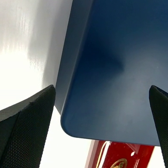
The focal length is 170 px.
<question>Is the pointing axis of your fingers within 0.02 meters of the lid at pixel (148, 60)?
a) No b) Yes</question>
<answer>a)</answer>
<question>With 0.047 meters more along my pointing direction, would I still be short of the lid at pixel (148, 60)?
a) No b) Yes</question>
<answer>a)</answer>
